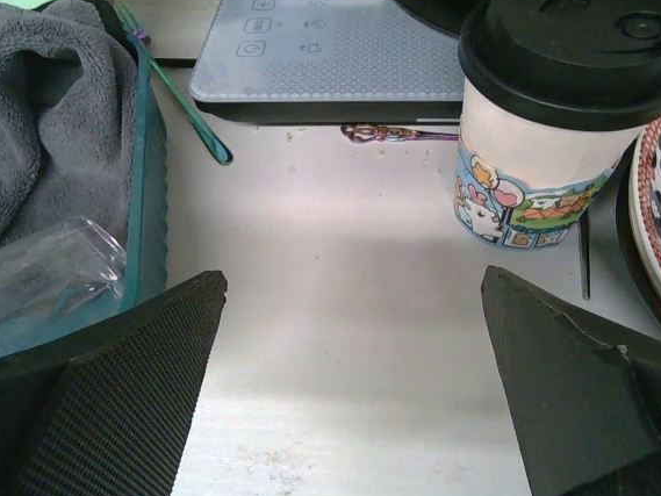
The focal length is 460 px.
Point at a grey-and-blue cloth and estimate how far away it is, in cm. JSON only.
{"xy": [56, 76], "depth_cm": 24.5}
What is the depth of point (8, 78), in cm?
22.9
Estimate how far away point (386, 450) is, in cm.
20.0
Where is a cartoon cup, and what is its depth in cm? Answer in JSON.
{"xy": [577, 56], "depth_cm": 15.6}
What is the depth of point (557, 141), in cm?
17.5
